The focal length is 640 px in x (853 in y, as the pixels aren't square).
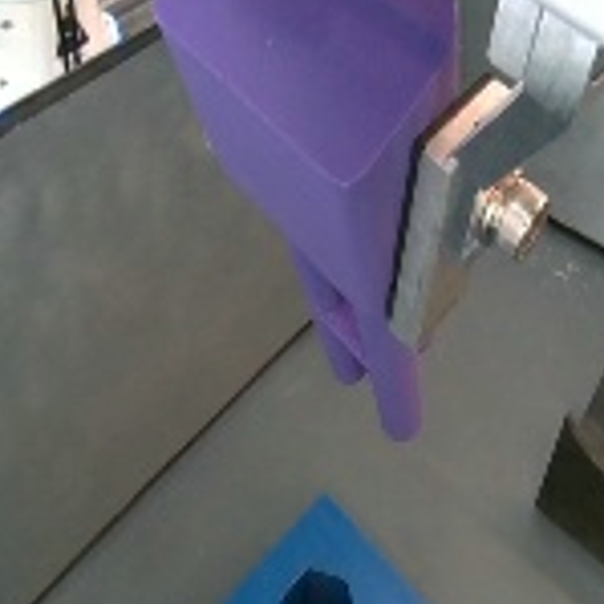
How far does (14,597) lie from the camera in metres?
0.396

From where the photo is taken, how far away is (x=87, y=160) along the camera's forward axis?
449mm

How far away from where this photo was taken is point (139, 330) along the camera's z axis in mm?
459

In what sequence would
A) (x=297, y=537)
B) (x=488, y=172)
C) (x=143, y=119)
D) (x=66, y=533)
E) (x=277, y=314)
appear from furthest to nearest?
1. (x=277, y=314)
2. (x=143, y=119)
3. (x=66, y=533)
4. (x=297, y=537)
5. (x=488, y=172)

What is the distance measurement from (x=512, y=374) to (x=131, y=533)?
0.311 meters

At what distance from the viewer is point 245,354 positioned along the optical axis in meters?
0.505

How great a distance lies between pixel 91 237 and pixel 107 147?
51mm

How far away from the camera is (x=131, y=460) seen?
0.448 m

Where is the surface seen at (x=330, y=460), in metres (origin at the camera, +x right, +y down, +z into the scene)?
(0.021, 0.089, 0.472)

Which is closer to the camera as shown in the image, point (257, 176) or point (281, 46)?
point (281, 46)

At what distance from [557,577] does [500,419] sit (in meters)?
0.102

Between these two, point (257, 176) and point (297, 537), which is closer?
point (257, 176)

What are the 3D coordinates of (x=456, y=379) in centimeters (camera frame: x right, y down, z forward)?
(12.4, 4.7, 51.6)

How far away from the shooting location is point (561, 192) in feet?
2.011

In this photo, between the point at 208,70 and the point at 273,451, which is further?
the point at 273,451

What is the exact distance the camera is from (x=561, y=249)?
23.78 inches

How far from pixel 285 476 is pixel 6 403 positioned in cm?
19.6

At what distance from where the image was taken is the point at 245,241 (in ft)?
1.684

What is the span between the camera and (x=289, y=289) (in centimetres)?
53.3

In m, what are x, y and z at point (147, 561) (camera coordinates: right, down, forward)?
(-0.106, 0.133, 0.426)

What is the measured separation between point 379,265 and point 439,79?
3.2 cm

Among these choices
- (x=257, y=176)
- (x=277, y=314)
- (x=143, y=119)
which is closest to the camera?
(x=257, y=176)

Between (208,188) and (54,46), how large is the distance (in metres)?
0.215
